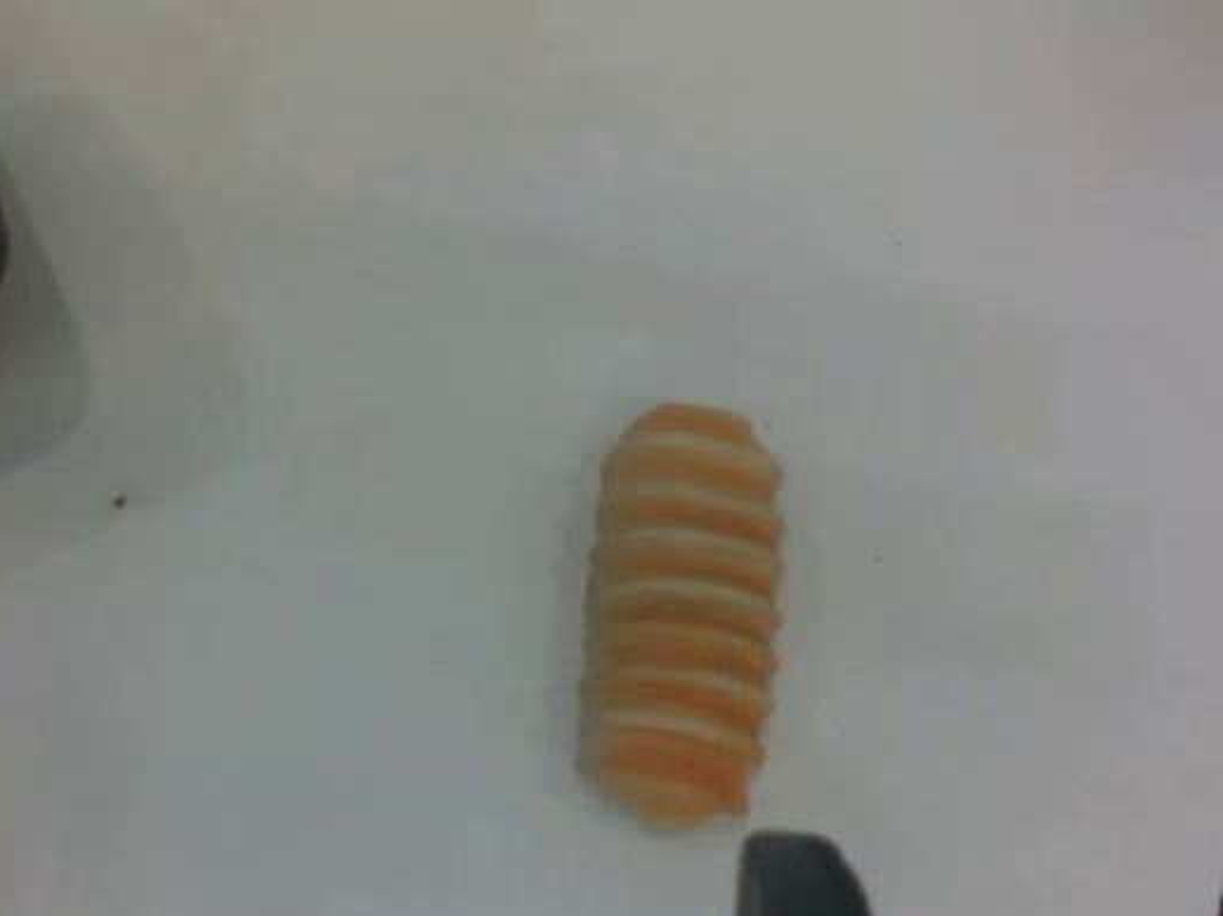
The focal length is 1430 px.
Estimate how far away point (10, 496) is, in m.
0.539
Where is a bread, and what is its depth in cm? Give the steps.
Position in the image: (683, 612)
Endpoints: (670, 826), (693, 404)
Apparent span = sqrt((693 - 670)^2 + (826 - 404)^2) = 423 px
Physical span ≈ 15.0 cm
Distance from the camera = focal length * physical span / apparent span = 1430 * 15.0 / 423 = 50.7 cm
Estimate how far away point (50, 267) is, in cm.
58.1
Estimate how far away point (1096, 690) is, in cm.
49.6
